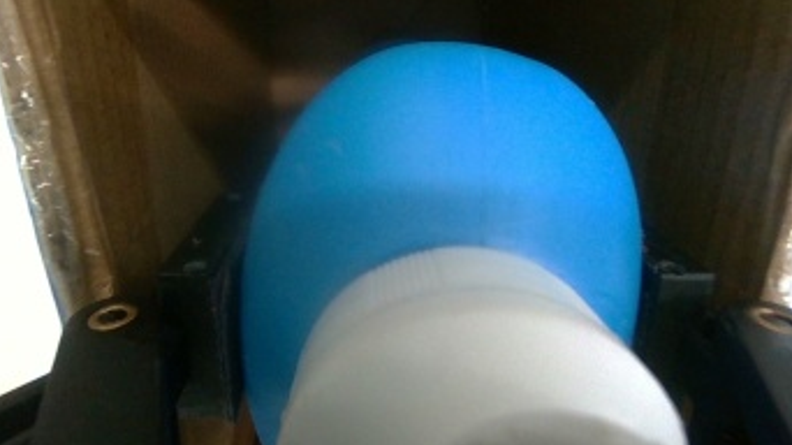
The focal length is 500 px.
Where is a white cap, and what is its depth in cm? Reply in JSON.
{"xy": [466, 367], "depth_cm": 4.7}
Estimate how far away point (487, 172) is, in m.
0.069
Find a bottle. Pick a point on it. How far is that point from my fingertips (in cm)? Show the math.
Where the fingertips would meet: pixel (402, 219), depth ~ 11.4 cm
Bottle: pixel (445, 244), depth ~ 6.8 cm
Ahead = object depth - fingertip depth = 6.8 - 11.4 = -4.6 cm
Right of the fingertips ~ 0.2 cm
Down from the fingertips ~ 0.0 cm
Straight-line distance = sqrt(ahead**2 + right**2 + down**2) = sqrt((-4.6)**2 + 0.2**2 + 0.0**2) = 4.6 cm
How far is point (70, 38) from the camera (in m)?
0.068
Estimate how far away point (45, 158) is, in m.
0.064
